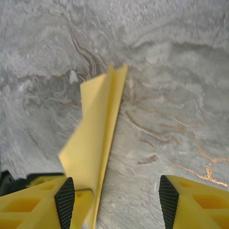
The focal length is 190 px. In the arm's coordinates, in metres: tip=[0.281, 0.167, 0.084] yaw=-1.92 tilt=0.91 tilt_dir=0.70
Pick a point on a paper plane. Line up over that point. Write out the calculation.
Paper plane: pixel (100, 119)
Going straight down, the gripper lands at: (185, 158)
Error right in the image ≈ -0.076 m
Error up in the image ≈ 0.028 m
Image right, in the arm's axes = (cos(yaw), sin(yaw)) = (cos(-1.92), sin(-1.92)) = (-0.342, -0.940)
Image up, in the arm's axes = (-sin(yaw), cos(yaw)) = (0.940, -0.342)
Move = error right × image right + error up × image up = -0.076 × (-0.342, -0.940) + 0.028 × (0.940, -0.342) = (0.052, 0.062) m
Goal = tip + move = (0.281, 0.167) + (0.052, 0.062) = (0.333, 0.229) m
Distance to move = √(0.052² + 0.062²) = 0.081 m
Lined up before the move (within 0.02 m)? 0.081 ≥ 0.02, so no
